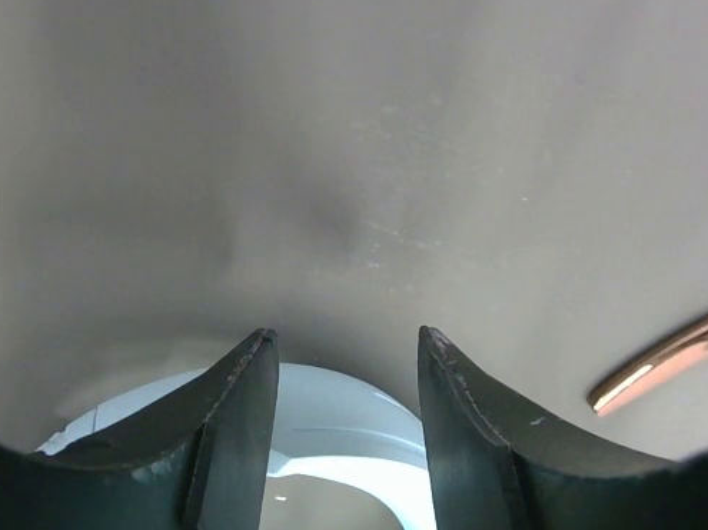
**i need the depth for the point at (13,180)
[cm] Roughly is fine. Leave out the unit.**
14

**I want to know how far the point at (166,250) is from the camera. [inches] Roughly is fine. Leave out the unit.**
6

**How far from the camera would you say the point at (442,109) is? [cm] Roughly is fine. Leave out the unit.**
16

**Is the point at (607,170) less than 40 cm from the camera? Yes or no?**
yes

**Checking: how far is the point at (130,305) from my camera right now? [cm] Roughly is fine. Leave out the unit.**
16

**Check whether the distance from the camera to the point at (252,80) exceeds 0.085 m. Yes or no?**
yes

